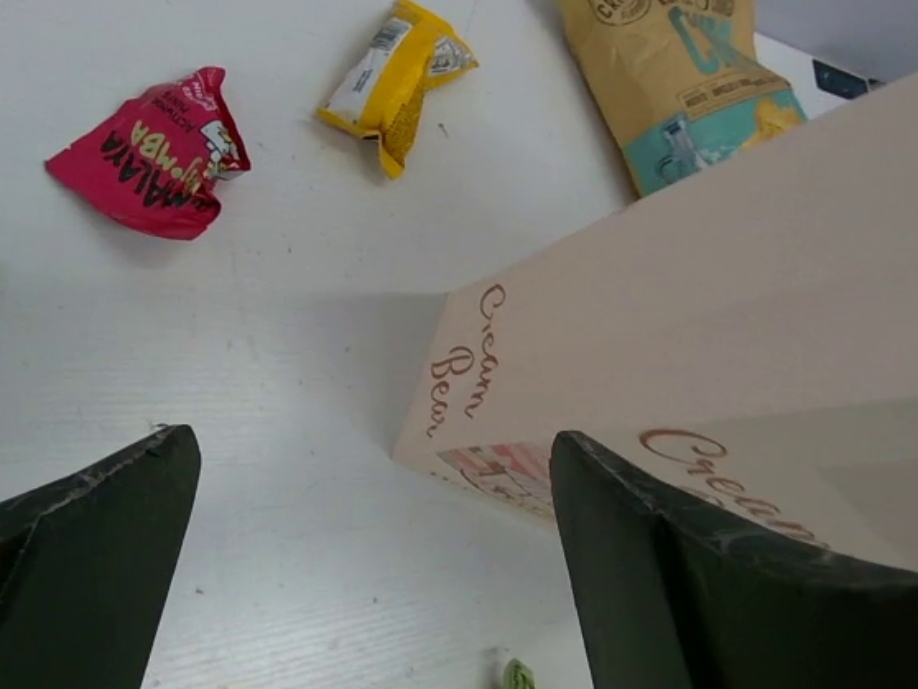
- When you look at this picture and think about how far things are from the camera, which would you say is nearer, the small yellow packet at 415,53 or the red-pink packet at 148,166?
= red-pink packet
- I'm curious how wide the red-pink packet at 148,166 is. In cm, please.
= 8.0
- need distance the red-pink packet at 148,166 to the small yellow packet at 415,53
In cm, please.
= 16.8
